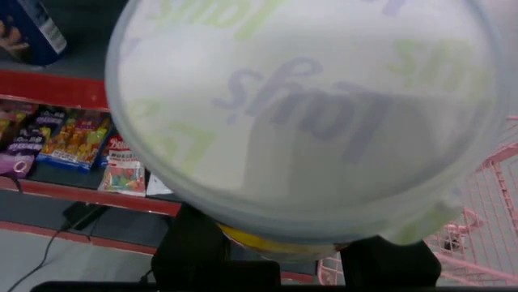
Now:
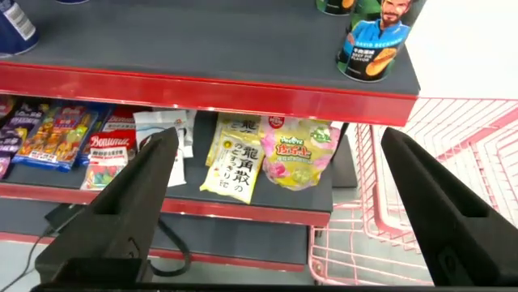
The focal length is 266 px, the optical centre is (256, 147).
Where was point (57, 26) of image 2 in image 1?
[86, 38]
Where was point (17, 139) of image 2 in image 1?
[41, 138]
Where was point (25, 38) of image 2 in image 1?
[57, 52]
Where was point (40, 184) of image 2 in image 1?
[60, 183]
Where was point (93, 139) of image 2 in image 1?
[112, 141]
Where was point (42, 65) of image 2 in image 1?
[71, 77]
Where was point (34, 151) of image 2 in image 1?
[56, 150]
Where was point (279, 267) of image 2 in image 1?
[287, 275]
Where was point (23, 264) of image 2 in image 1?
[40, 256]
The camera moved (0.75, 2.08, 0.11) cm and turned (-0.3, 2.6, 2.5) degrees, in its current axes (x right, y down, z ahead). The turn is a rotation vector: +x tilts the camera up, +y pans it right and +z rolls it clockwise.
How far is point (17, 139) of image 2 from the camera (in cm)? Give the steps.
Same point in image 1: (41, 138)
Lens distortion: small
Corrected for the turn = (41, 138) rotated by (0.3, -2.6, -2.5) degrees = (20, 146)
Shift in y = 146 − 139 = 7 px, too small to triangulate
Estimated depth ≈ 74.3 cm
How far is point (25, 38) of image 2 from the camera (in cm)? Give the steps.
Same point in image 1: (57, 52)
Lens distortion: small
Corrected for the turn = (57, 52) rotated by (0.3, -2.6, -2.5) degrees = (33, 56)
Shift in y = 56 − 38 = 18 px
Pixels from centre = 56 − 147 = -91 px
Depth = (focal length × move down − pixels from centre × move ahead) / shift = (266 × 2.08 − (-91) × 0.11) / 18 = (553.28 − (-10.01)) / 18 = 563.29 / 18 = 31.3 cm
